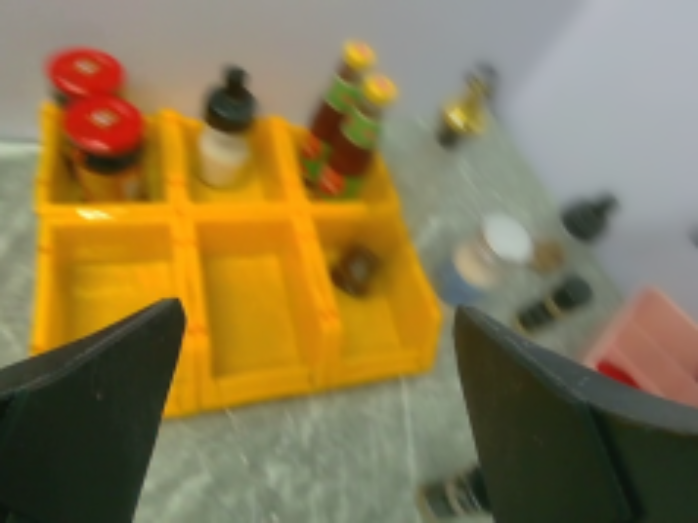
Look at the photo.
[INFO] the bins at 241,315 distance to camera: 504 millimetres.
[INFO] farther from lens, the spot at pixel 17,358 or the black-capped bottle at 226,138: The black-capped bottle at 226,138.
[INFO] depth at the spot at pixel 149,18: 474 millimetres.
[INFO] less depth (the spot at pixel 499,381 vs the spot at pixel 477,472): The spot at pixel 499,381.
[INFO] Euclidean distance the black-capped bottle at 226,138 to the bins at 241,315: 193 millimetres.
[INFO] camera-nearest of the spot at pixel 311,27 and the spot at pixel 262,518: The spot at pixel 262,518.
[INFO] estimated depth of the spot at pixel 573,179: 788 millimetres.
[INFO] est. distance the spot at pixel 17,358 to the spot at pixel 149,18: 351 millimetres.
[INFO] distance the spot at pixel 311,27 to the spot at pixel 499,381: 547 millimetres.
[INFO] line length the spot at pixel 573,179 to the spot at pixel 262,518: 682 millimetres.
